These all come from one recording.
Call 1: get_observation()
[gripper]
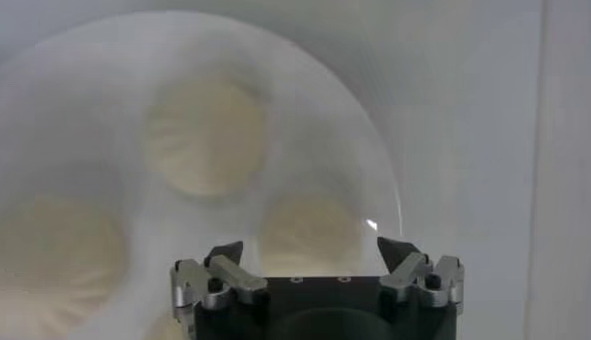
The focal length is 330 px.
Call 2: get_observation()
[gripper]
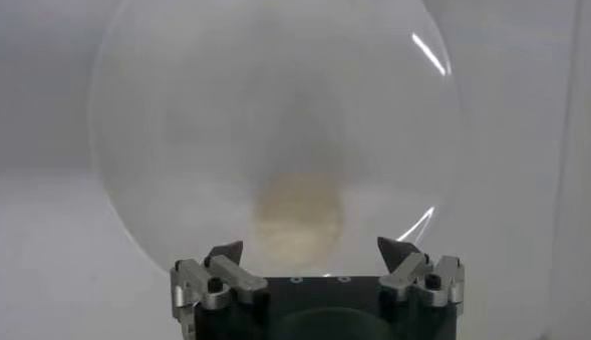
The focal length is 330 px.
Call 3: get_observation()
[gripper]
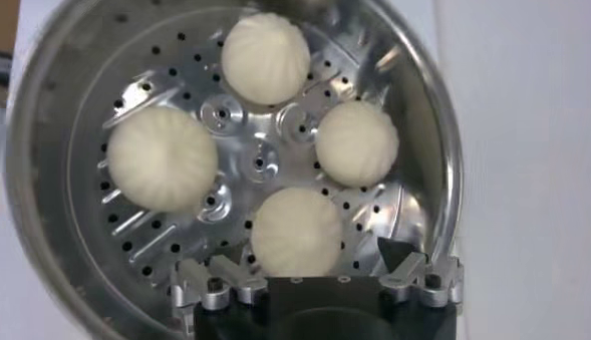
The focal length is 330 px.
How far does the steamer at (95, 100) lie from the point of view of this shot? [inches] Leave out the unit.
9.9
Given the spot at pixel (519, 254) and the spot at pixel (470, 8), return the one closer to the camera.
spot at pixel (519, 254)
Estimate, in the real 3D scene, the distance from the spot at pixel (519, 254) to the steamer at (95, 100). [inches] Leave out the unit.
20.6
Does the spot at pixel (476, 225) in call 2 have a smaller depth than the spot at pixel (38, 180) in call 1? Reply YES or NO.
NO.
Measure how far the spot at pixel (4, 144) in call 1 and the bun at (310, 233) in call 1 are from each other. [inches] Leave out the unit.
8.1
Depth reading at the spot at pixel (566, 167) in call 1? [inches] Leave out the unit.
13.8
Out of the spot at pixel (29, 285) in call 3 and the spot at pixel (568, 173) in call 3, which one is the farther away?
spot at pixel (568, 173) in call 3
